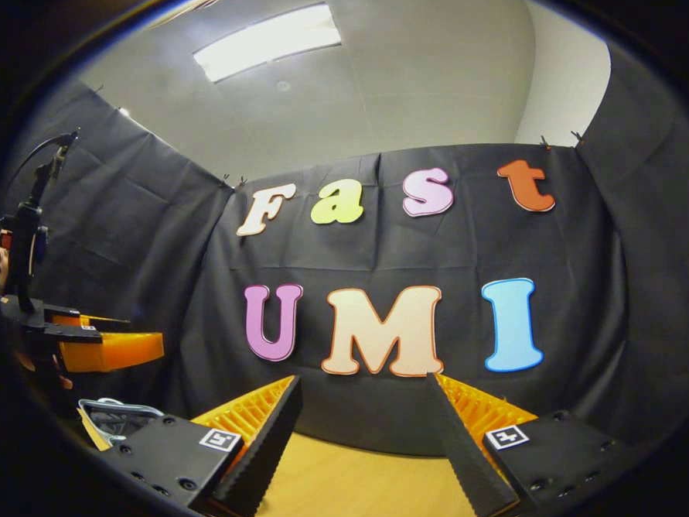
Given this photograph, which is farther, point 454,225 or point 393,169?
point 393,169

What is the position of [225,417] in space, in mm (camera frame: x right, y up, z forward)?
(-62, -88, 89)

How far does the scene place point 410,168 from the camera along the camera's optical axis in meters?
0.94

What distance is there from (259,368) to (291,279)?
37.3 cm

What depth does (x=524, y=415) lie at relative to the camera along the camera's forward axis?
72 mm

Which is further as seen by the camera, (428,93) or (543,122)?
(428,93)

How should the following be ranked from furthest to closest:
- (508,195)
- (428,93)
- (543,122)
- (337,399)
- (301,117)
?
(301,117), (428,93), (543,122), (508,195), (337,399)

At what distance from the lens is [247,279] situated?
92.3 centimetres

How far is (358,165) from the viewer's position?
3.456ft

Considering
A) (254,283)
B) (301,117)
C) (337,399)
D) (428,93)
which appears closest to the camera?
(337,399)

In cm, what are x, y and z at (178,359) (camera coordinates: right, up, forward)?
(-73.2, -47.8, 80.9)

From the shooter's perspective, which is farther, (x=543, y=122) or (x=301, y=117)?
(x=301, y=117)

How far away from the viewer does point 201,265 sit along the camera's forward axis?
1075 mm

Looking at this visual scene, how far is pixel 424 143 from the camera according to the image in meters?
2.17

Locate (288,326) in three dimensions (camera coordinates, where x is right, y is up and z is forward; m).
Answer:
(-0.182, -0.247, 0.756)

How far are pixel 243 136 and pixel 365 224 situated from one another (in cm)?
222.2

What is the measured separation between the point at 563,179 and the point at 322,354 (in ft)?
3.75

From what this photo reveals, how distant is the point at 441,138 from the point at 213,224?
7.167 ft

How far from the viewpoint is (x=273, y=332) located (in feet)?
2.55

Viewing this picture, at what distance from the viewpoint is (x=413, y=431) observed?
0.50 meters

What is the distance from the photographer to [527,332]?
20.06 inches

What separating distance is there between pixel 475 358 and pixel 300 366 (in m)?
0.52

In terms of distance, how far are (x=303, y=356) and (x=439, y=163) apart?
0.96 meters
